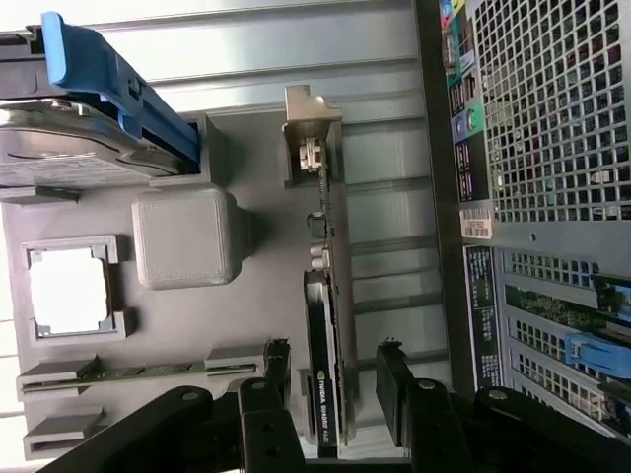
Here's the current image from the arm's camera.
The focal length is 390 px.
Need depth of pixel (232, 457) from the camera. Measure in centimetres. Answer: Pixel (232, 457) sits about 9.8 cm away.
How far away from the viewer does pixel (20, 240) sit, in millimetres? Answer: Approximately 247 mm.
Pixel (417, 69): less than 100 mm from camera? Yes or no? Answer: No
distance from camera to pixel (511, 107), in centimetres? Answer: Estimated at 18.0 cm.
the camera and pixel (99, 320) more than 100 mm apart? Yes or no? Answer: Yes
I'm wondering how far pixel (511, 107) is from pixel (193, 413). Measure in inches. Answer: It comes to 7.2 in.
